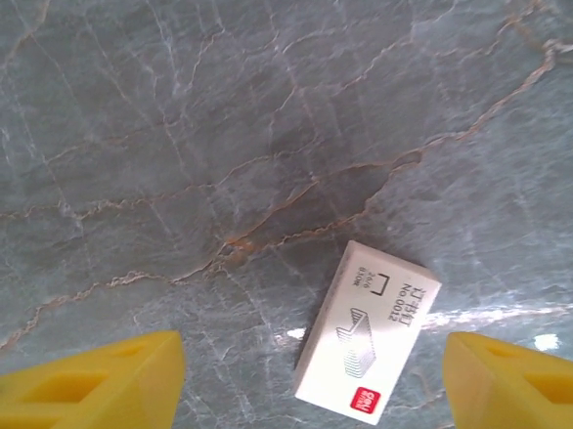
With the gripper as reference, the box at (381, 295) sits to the right.
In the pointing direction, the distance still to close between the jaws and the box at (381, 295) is 0.030 metres.
